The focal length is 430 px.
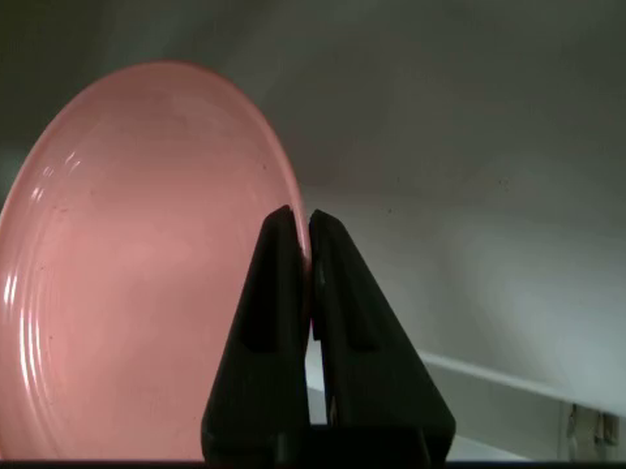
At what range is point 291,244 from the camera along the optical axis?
105 millimetres

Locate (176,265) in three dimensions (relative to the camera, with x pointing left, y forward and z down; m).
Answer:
(0.052, 0.156, 0.012)

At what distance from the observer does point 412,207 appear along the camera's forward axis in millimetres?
230

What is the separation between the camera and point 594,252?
0.202 m

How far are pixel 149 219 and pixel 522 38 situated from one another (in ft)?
0.783

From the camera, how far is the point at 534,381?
0.189 meters

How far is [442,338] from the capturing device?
20.2 cm

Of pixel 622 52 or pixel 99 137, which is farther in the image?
pixel 622 52

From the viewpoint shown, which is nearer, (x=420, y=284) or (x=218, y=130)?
(x=218, y=130)

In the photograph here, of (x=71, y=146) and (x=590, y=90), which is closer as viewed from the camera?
(x=71, y=146)

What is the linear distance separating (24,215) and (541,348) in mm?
230

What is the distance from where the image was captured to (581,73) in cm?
24.2

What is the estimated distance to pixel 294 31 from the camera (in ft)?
1.005

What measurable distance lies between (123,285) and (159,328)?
0.025 meters

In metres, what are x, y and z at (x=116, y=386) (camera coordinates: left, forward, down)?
(0.077, 0.159, 0.060)

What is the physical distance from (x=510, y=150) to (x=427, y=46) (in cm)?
9.2

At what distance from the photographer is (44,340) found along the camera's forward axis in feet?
0.560
